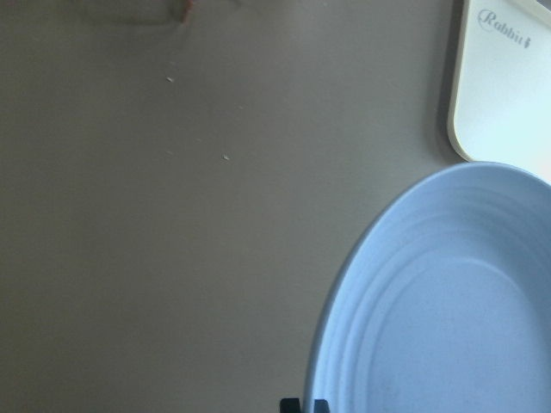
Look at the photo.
Which has the larger distance to the camera, the spot at [289, 76] or the spot at [102, 240]? Reply in plain English. Answer: I think the spot at [289, 76].
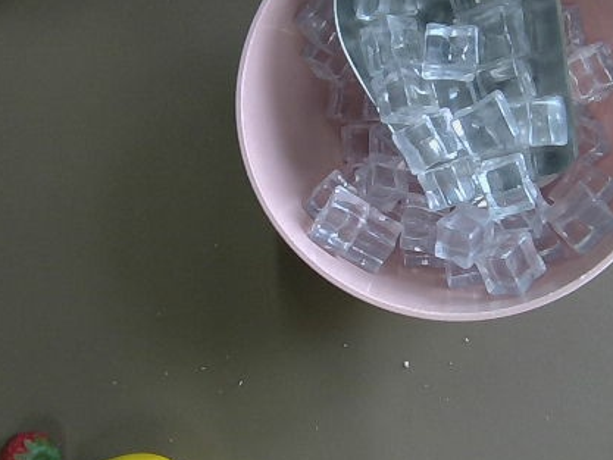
Which has the larger distance to the camera, the spot at [166, 15] or the spot at [293, 182]? Reply in plain English. Answer: I think the spot at [166, 15].
